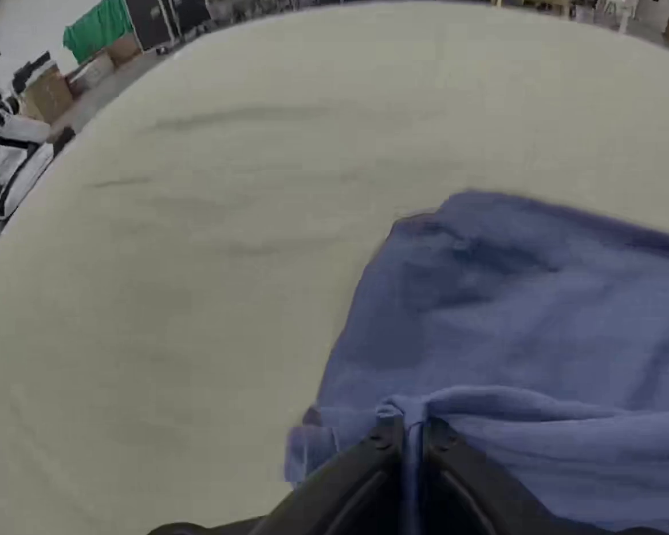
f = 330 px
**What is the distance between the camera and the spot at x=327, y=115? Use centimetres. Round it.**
32

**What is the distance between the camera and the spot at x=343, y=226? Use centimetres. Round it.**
22

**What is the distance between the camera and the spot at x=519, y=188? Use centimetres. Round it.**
21

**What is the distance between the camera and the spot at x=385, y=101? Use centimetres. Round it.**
32

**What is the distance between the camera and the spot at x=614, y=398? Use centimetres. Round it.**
12

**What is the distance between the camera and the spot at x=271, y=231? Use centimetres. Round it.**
23

